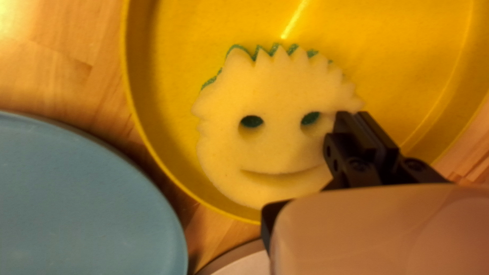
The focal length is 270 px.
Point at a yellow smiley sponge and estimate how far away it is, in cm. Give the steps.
Pixel: (267, 105)
Edges: (236, 202), (302, 49)
Size in the image = sqrt((302 - 236)^2 + (202 - 49)^2) = 167 px
Physical size: about 9.8 cm
Depth = focal length * physical size / size in the image = 270 * 9.8 / 167 = 15.8 cm
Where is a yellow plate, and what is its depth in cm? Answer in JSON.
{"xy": [406, 45], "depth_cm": 19.2}
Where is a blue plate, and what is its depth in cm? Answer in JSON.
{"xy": [89, 221], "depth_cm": 20.4}
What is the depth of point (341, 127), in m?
0.142
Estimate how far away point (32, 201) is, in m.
0.189
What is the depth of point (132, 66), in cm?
14.8
